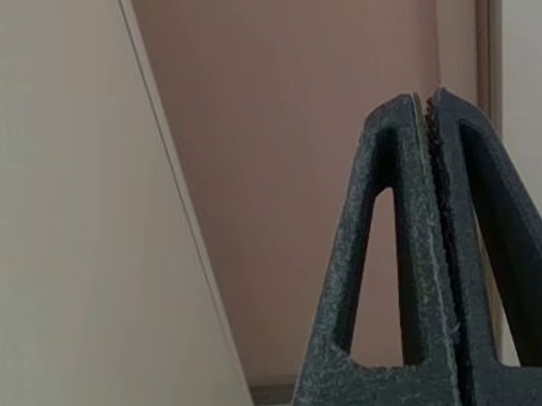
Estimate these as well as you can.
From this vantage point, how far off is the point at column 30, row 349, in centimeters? 38.9
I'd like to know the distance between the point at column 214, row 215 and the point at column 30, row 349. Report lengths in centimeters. 45.1
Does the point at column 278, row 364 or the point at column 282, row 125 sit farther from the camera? point at column 278, row 364
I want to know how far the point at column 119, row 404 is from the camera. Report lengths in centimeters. 49.6
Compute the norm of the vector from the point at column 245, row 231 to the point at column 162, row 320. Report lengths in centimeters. 25.8
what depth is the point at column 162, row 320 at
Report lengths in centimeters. 59.7
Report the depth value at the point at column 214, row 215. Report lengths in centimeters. 83.3
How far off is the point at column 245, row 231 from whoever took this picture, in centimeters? 84.3
